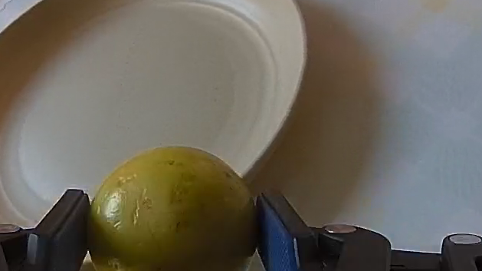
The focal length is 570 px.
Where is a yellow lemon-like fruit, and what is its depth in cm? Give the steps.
Location: (171, 220)
Endpoints: (88, 230), (255, 230)
Size in pixels = 255 - 88 = 167 px
True size ≈ 3.8 cm
Depth = focal length * true size / size in pixels = 570 * 3.8 / 167 = 13.0 cm
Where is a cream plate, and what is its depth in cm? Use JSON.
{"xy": [180, 47], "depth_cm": 29.7}
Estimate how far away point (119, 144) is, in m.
0.27
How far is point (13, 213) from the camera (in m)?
0.26
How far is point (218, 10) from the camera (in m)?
0.30
